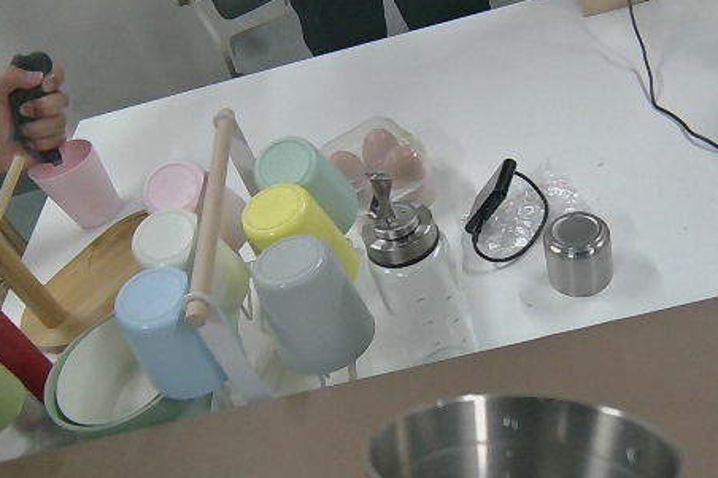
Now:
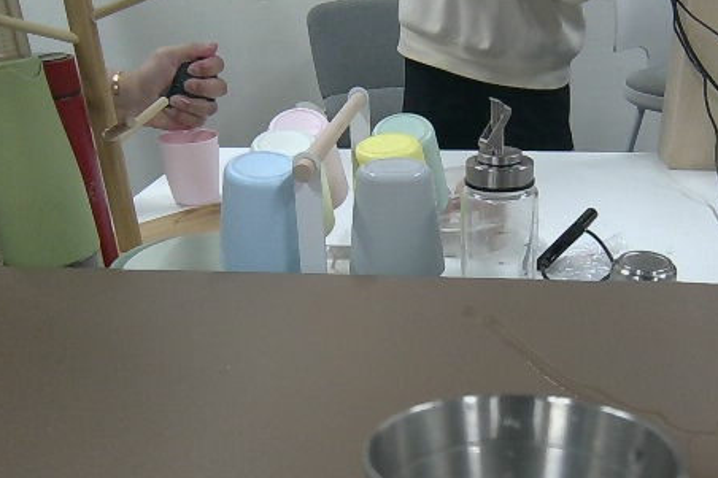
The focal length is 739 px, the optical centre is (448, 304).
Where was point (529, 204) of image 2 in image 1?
[441, 256]
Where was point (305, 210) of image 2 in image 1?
[213, 337]
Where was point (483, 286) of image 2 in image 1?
[417, 381]
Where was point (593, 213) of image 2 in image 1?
[512, 163]
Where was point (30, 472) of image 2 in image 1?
out of view
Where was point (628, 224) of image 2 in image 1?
[554, 132]
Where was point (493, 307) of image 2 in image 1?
hidden
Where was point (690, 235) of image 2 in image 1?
[618, 128]
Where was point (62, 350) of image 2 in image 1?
out of view
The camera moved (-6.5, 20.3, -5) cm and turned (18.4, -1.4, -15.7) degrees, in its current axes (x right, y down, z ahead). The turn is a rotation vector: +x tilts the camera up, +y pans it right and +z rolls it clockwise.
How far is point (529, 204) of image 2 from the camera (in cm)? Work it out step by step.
Same point in image 1: (441, 256)
Lens distortion: small
Corrected for the turn = (441, 256) rotated by (-18.4, 1.4, 15.7) degrees = (439, 497)
Shift in y = 497 - 204 = 293 px
Pixels from centre = 497 - 304 = 193 px
Depth = (focal length * move down - pixels from centre * move ahead) / shift = (739 * 20.3 - 193 * (-5)) / 293 = (15001.7 - (-965)) / 293 = 15966.7 / 293 = 54.5 cm
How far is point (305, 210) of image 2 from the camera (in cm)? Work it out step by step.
Same point in image 1: (213, 337)
Lens distortion: small
Corrected for the turn = (213, 337) rotated by (-18.4, 1.4, 15.7) degrees = (187, 514)
Shift in y = 514 - 210 = 304 px
Pixels from centre = 514 - 304 = 210 px
Depth = (focal length * move down - pixels from centre * move ahead) / shift = (739 * 20.3 - 210 * (-5)) / 304 = (15001.7 - (-1050)) / 304 = 16051.7 / 304 = 52.8 cm
